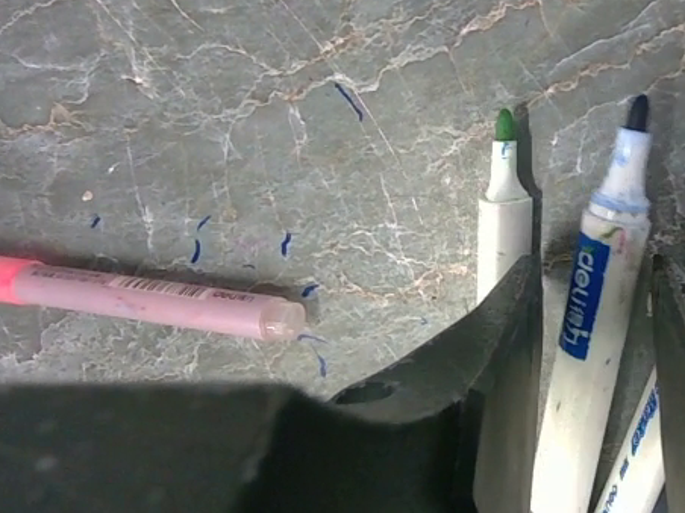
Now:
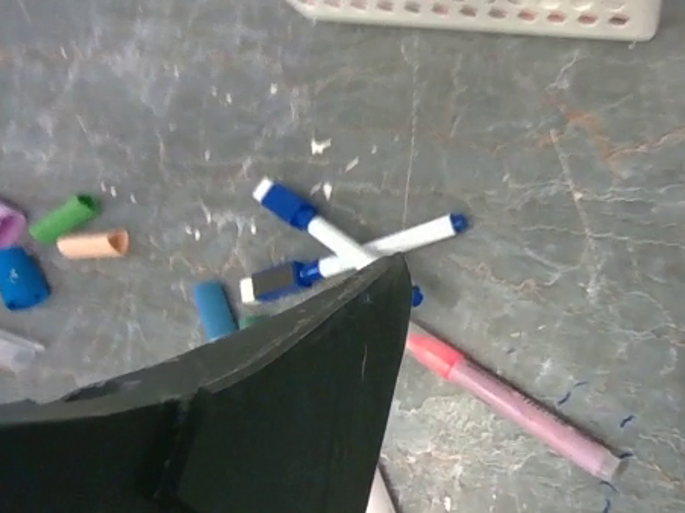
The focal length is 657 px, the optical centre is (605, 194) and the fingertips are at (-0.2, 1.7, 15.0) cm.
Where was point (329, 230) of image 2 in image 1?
out of view
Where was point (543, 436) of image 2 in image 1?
[172, 322]
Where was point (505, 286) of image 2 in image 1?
[33, 133]
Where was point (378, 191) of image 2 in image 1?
out of view
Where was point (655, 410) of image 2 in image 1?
[315, 211]
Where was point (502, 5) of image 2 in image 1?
out of view
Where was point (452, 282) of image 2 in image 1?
out of view
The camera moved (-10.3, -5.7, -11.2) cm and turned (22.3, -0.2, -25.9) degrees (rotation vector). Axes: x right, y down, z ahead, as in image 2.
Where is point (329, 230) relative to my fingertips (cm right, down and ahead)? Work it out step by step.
In image 1: out of view, so can't triangulate
Estimated depth ≈ 30.2 cm
Right of the camera = (x − centre x) × depth ÷ focal length = (329 − 605) × 30.2 ÷ 657 = -12.7 cm
Down from the camera = (y − centre y) × depth ÷ focal length = (230 − 194) × 30.2 ÷ 657 = 1.7 cm
From the fingertips = (right, down, depth) − fingertips = (-12.7, 1.7, 30.2) − (-0.2, 1.7, 15.0) = (-12.5, 0.0, 15.2) cm
Is that point where the fingertips would close? no
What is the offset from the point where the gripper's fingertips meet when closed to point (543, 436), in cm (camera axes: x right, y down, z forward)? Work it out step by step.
In image 1: (172, 322)
Lens distortion: small
With the camera's turn undone = (172, 322) rotated by (-22.3, 0.2, 25.9) degrees = (59, 373)
Shift in x = 59 − 543 = -484 px
Pixels from centre = 59 − 605 = -546 px
Depth = (focal length × move right − pixels from centre × move ahead) ÷ shift = (657 × (-10.3) − (-546) × (-11.2)) ÷ (-484) = (-6767.1 − 6115.2) ÷ (-484) = -12882.3 ÷ (-484) = 26.6 cm
Right of the camera = (x − centre x) × depth ÷ focal length = (543 − 605) × 26.6 ÷ 657 = -2.5 cm
Down from the camera = (y − centre y) × depth ÷ focal length = (436 − 194) × 26.6 ÷ 657 = 9.8 cm
From the fingertips = (right, down, depth) − fingertips = (-2.5, 9.8, 26.6) − (-0.2, 1.7, 15.0) = (-2.3, 8.1, 11.6) cm
Is that point where the fingertips would close? no
